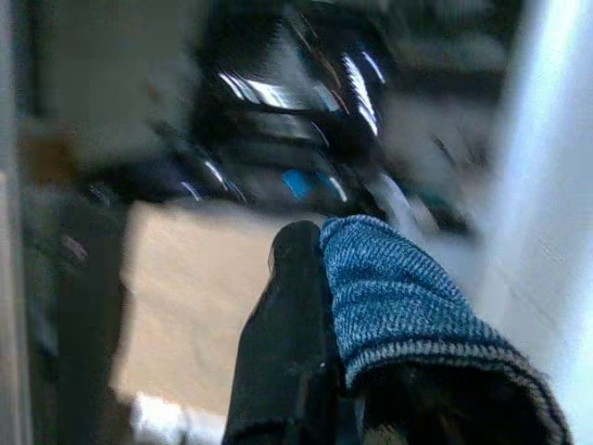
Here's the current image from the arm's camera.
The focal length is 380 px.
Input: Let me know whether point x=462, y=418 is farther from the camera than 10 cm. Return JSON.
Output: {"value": false}
